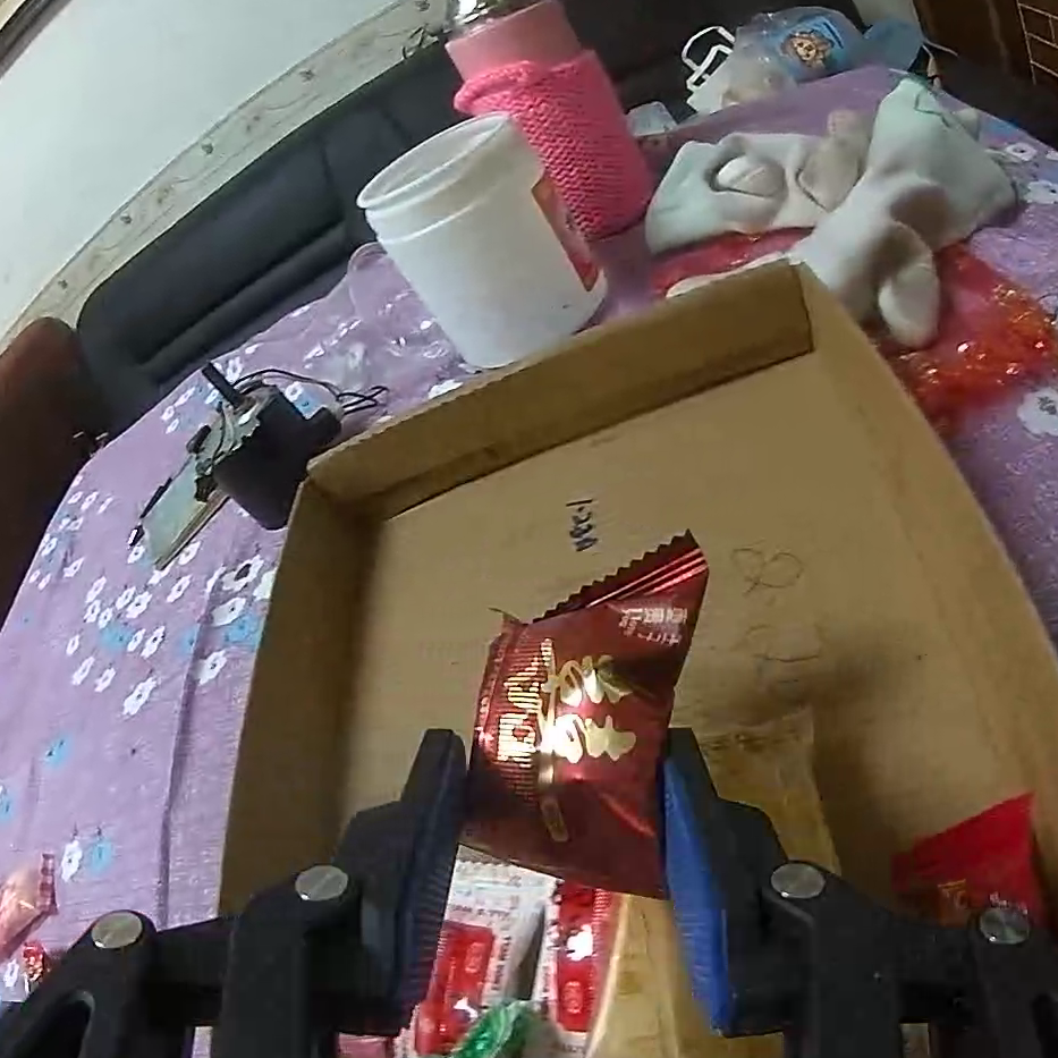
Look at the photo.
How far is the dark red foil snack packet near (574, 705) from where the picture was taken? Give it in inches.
about 4.5 inches
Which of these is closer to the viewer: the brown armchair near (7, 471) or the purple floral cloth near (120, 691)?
the purple floral cloth
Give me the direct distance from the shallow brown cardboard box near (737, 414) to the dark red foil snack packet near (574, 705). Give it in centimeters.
about 14.9 centimeters
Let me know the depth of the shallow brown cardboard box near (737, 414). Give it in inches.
about 9.0 inches
